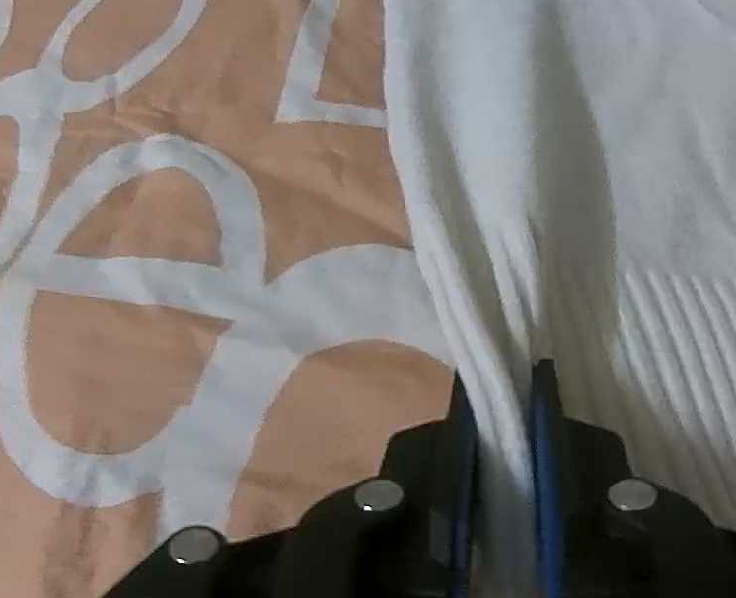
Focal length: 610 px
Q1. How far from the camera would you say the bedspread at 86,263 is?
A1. Estimated at 0.209 meters.

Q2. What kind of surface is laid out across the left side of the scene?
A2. Orange fabric with a white pattern

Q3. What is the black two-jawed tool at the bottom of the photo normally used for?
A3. It is used for gripping and holding things.

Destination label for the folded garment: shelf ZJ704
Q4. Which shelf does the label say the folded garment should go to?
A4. The folded garment should go to shelf ZJ704.

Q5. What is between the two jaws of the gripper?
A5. A fold of white ribbed fabric

